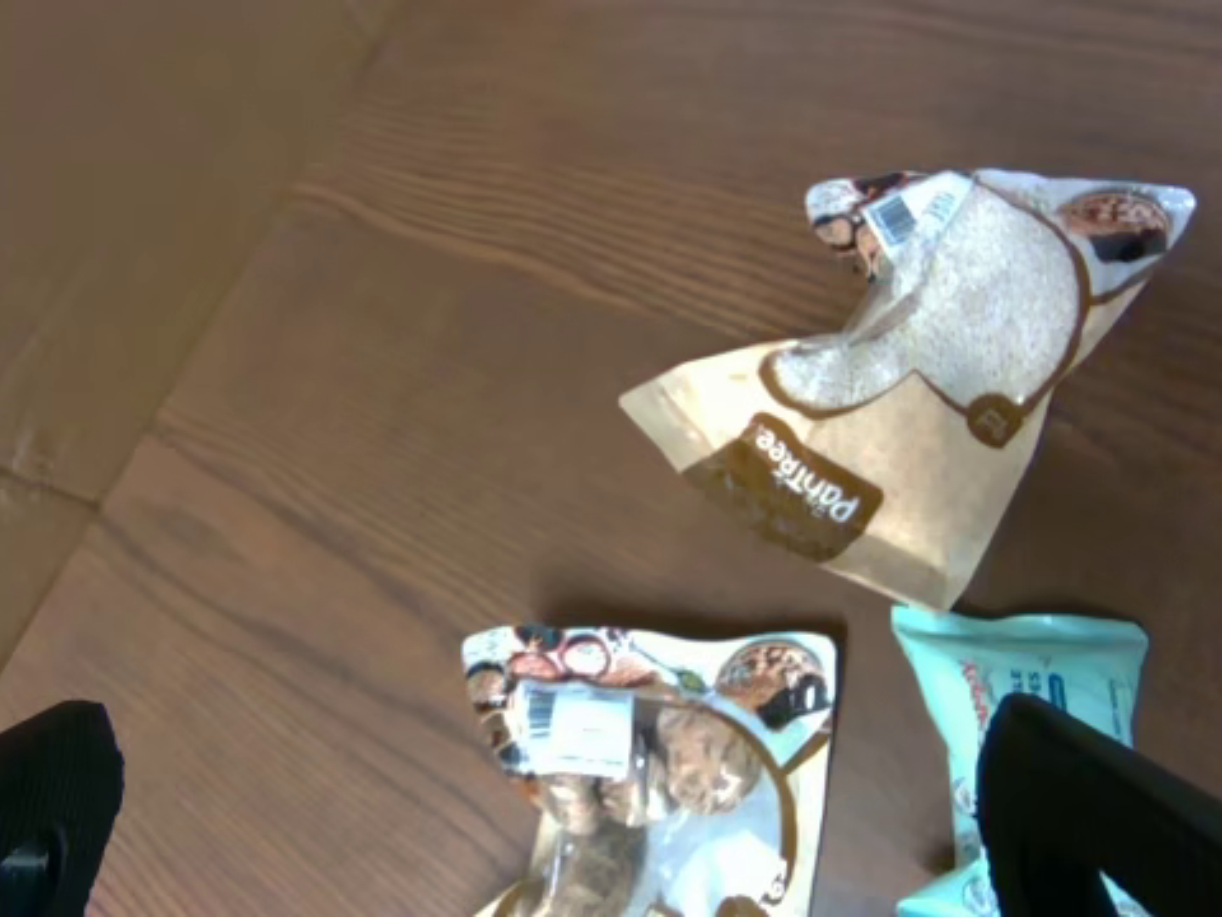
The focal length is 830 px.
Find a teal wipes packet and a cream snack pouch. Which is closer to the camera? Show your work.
Teal wipes packet: at (1057, 658), depth ≈ 29.5 cm
Cream snack pouch: at (854, 434), depth ≈ 35.9 cm
Comparison: 29.5 < 35.9
Answer: teal wipes packet
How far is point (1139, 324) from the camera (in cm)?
34.5
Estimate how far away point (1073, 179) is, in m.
0.349
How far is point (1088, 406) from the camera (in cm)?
34.3
